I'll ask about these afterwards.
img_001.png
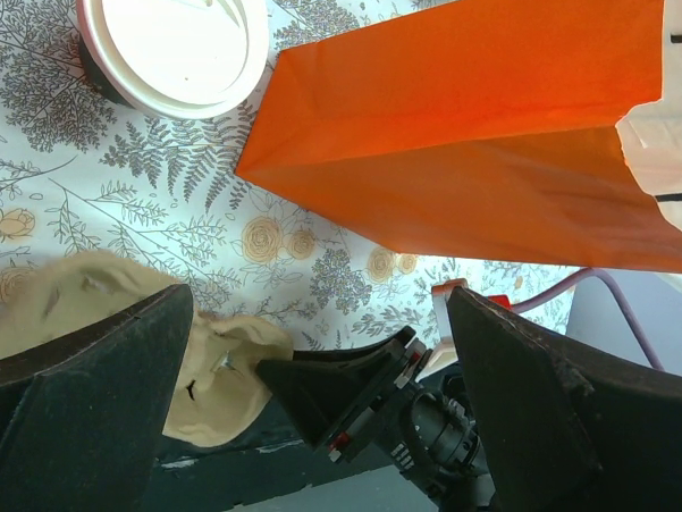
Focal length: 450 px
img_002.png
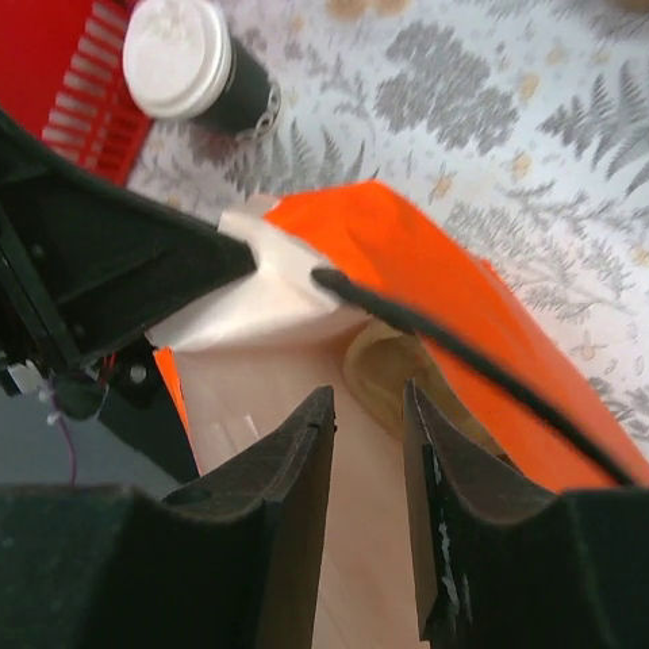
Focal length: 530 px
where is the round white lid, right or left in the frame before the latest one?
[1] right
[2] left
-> 2
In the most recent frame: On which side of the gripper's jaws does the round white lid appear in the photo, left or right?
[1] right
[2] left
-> 2
